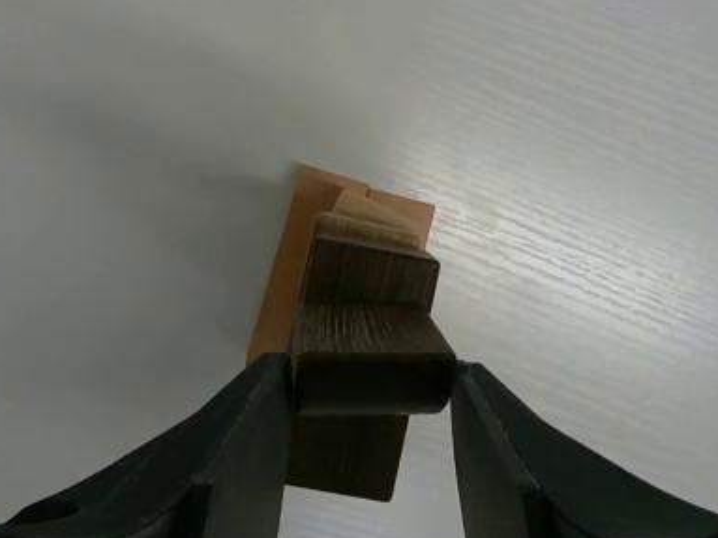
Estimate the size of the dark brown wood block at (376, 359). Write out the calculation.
True span ~ 3.0 cm
Opposite edges: (293, 359), (454, 359)
Span in pixels = 454 - 293 = 161 px
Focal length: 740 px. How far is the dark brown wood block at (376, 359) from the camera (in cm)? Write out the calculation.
Depth = focal length * true span / span in pixels = 740 * 3.0 / 161 = 13.8 cm
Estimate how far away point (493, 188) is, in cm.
26.8
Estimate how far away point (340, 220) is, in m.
0.20
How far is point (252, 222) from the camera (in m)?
0.27
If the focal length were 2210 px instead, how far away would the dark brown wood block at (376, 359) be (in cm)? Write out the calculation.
Depth = focal length * true span / span in pixels = 2210 * 3.0 / 161 = 41.2 cm
